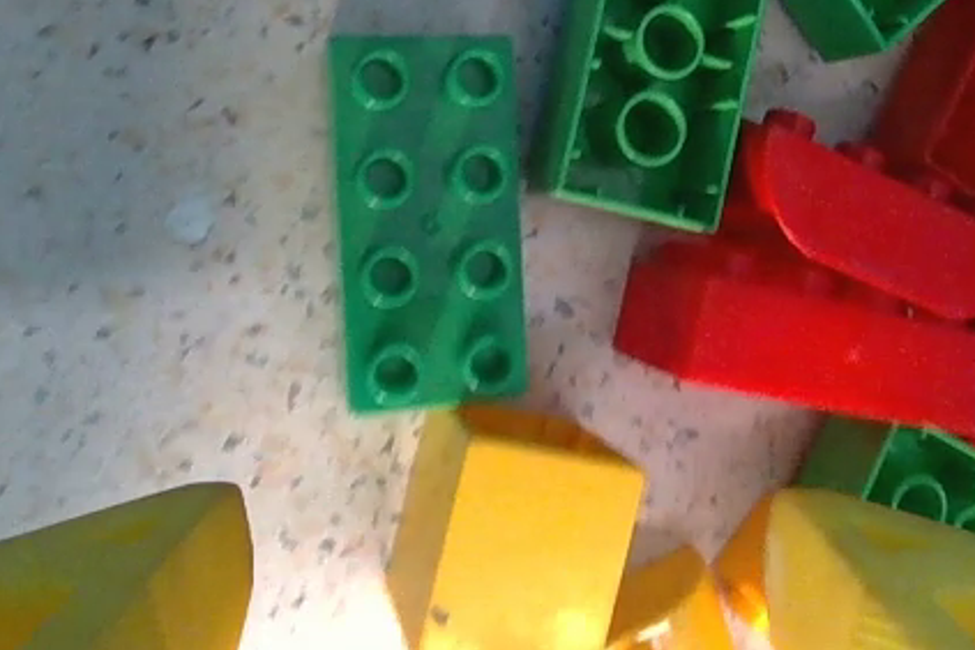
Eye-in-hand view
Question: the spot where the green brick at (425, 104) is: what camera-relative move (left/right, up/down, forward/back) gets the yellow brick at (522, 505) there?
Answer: Left: 1.6 cm / up: 6.5 cm / forward: 0.7 cm

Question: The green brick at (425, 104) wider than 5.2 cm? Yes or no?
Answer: No

